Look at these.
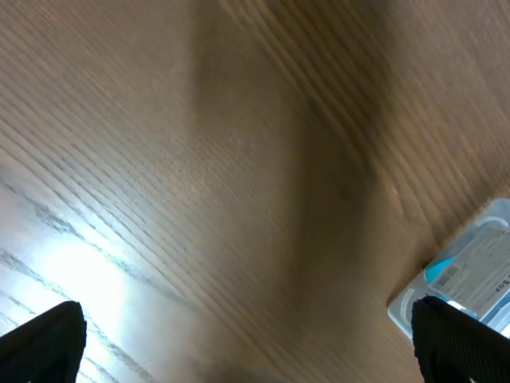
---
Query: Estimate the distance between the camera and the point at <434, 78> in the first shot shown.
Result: ~29.9 cm
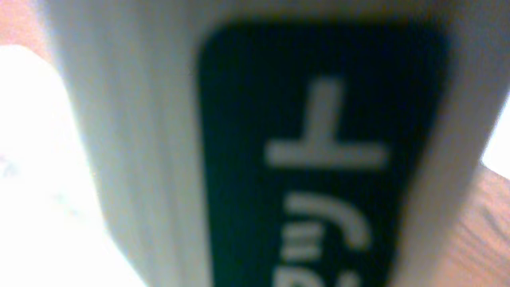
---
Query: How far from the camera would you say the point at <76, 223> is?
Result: ~34.1 cm
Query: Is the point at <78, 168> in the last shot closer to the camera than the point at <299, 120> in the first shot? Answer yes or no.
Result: no
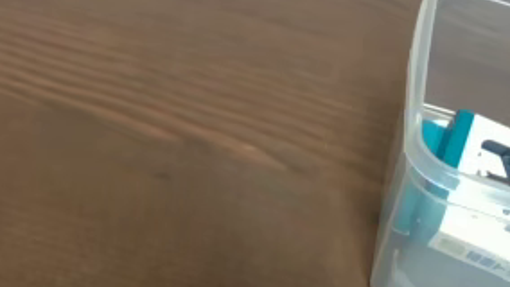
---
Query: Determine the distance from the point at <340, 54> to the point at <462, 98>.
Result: ~9.5 cm
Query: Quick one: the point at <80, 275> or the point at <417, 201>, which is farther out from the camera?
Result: the point at <80, 275>
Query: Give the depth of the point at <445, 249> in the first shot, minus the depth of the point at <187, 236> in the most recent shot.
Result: 4.8 cm
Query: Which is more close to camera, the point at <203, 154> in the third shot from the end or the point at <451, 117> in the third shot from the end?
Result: the point at <203, 154> in the third shot from the end
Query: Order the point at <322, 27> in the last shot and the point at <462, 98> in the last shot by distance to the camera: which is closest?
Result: the point at <462, 98> in the last shot
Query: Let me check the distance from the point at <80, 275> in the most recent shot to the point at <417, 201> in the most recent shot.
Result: ~15.0 cm
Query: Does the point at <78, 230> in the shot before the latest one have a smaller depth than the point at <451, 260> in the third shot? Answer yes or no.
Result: no
